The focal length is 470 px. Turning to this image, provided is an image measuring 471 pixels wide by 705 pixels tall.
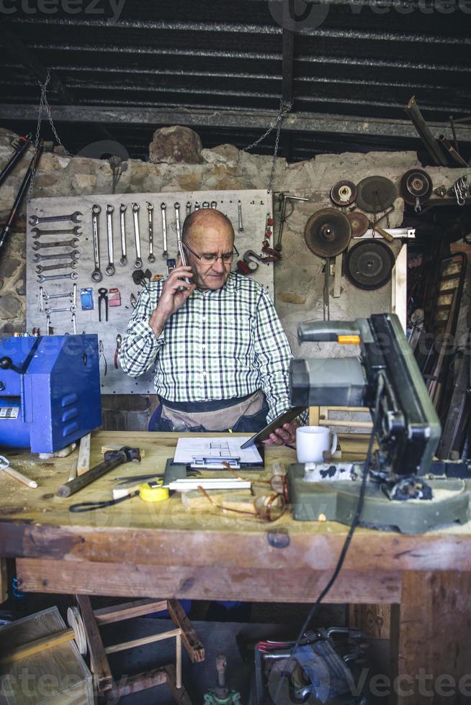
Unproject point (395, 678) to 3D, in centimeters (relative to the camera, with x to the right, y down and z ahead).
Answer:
(40, 82, 118)

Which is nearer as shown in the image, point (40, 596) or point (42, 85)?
point (40, 596)

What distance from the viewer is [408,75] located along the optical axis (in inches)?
122

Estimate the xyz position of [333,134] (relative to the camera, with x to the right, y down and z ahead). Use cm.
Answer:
(84, -187, 402)

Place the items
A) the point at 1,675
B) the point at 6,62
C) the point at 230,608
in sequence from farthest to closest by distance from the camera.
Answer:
the point at 6,62, the point at 230,608, the point at 1,675

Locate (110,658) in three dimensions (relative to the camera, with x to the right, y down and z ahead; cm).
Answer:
(-58, 142, 217)

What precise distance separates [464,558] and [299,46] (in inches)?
115

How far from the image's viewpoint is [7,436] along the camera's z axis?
1.77 metres

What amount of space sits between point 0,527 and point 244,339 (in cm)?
171

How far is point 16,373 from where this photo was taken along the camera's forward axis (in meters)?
1.75

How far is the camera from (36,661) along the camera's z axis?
5.39 feet

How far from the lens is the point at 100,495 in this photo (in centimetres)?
133

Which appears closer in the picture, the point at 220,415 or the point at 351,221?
the point at 220,415

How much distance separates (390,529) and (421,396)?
0.32 metres

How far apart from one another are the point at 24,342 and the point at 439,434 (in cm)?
147

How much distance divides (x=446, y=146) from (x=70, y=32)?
2718mm

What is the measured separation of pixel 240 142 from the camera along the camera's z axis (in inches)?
172

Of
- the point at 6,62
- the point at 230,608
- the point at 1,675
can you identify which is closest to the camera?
the point at 1,675

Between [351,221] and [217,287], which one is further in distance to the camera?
[351,221]

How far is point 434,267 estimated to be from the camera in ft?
18.9

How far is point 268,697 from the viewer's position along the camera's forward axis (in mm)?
1713

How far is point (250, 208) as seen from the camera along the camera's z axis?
3.55 m

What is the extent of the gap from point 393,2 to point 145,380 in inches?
109
